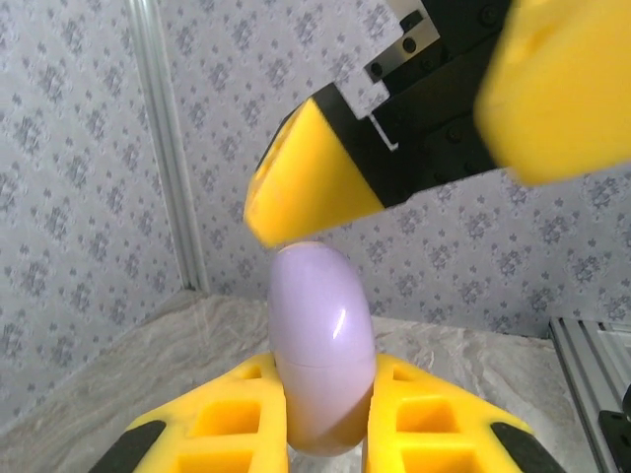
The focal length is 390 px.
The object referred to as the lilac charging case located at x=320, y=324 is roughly 4.4 cm long.
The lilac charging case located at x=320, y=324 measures 2.0 cm across.
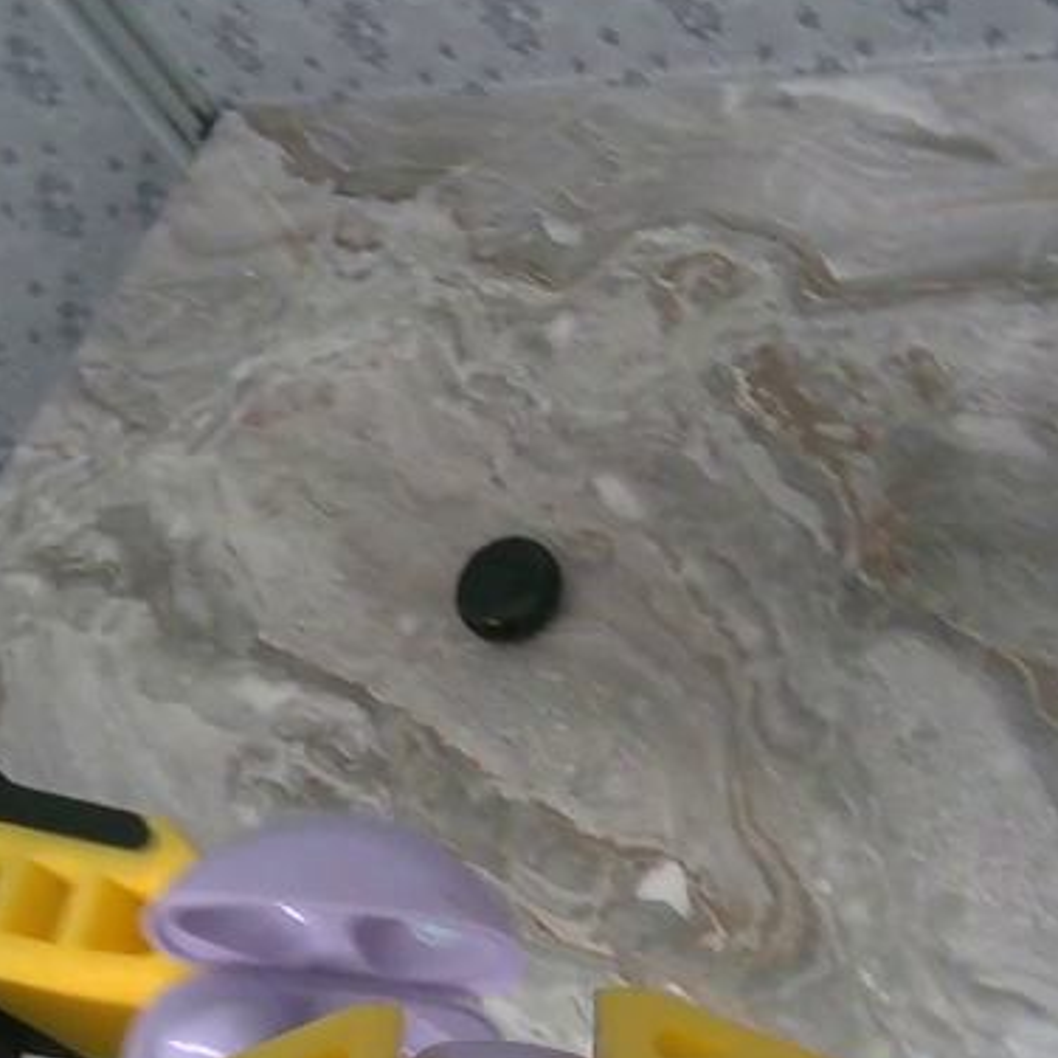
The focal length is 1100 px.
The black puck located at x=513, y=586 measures 4.7 cm across.
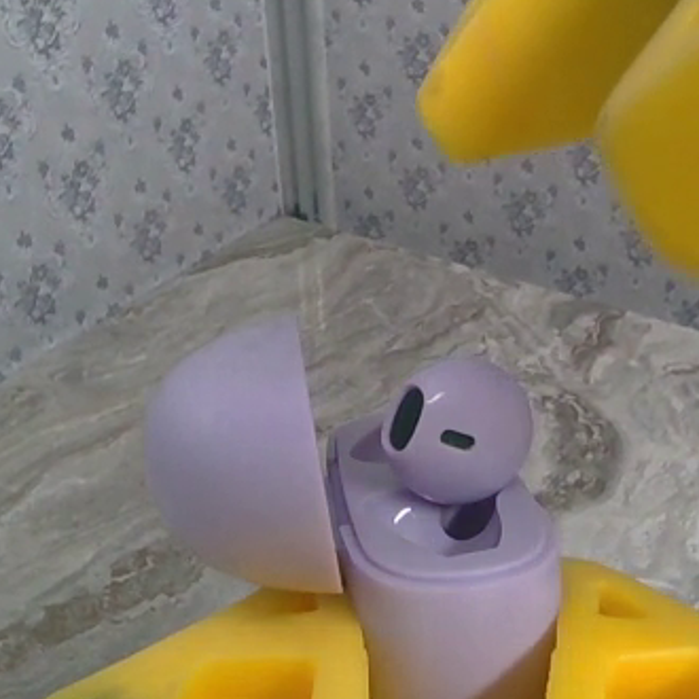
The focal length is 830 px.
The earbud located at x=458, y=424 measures 1.6 cm across.
